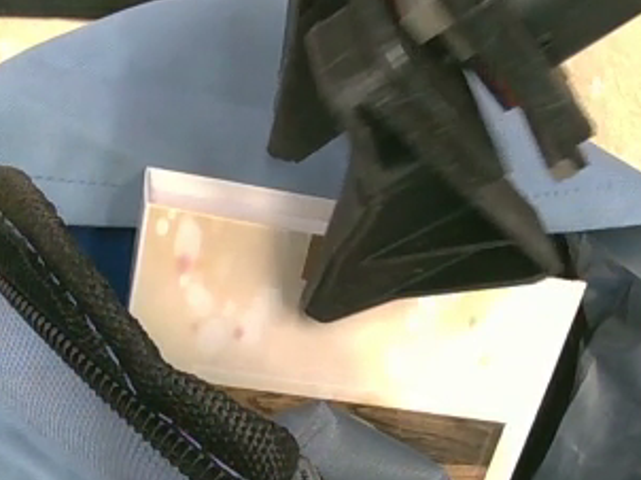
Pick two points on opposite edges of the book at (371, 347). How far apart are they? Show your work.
True size ≈ 15.6 cm
Edges: (137, 260), (538, 410)
Size in pixels = √((538 - 137)² + (410 - 260)²) = 428 px
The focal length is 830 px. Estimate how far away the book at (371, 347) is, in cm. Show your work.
Depth = focal length × true size / size in pixels = 830 × 15.6 / 428 = 30.3 cm
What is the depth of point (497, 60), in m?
0.187
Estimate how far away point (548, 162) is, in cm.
22.2
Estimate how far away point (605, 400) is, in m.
0.359
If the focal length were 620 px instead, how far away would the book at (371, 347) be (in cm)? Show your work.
Depth = focal length × true size / size in pixels = 620 × 15.6 / 428 = 22.6 cm
